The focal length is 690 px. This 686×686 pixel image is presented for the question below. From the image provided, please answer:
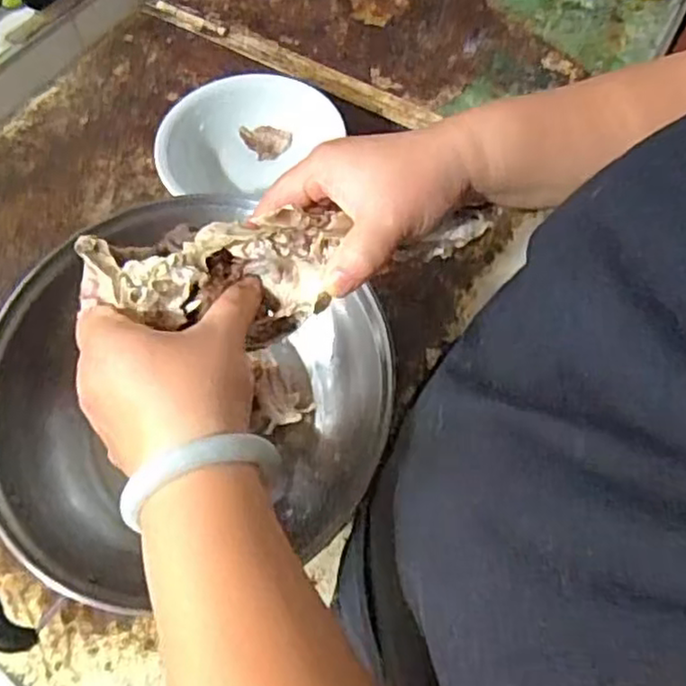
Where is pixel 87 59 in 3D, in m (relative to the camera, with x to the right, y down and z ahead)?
(-0.283, -0.312, 0.688)

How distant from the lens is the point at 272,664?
27.9cm

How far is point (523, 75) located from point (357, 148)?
0.40m

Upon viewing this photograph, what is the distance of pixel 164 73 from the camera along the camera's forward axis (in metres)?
0.68

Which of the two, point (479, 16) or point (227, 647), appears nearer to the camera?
point (227, 647)

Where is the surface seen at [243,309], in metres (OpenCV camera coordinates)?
(-0.055, -0.022, 0.376)

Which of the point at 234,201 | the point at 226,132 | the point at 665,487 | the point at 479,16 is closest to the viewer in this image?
the point at 665,487

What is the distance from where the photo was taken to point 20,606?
49.1cm

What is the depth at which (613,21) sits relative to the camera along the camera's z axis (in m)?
0.74

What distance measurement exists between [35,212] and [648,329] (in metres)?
0.55

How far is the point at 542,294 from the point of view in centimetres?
30.9

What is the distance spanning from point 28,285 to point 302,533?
253mm

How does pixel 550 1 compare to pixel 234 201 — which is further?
pixel 550 1

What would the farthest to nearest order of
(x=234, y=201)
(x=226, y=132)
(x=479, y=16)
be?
(x=479, y=16) → (x=226, y=132) → (x=234, y=201)

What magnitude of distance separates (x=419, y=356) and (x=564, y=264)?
284mm

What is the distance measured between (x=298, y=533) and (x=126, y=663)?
5.04 inches

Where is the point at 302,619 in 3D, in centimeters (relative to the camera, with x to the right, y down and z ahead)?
(-1.7, 9.7, 29.4)

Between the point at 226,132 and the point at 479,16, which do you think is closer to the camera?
the point at 226,132

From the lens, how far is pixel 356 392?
1.637 feet

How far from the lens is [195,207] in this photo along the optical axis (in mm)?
524

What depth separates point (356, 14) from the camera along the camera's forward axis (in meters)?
0.73

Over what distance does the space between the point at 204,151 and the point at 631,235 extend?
44.4 cm

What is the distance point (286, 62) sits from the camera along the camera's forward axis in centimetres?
69.4
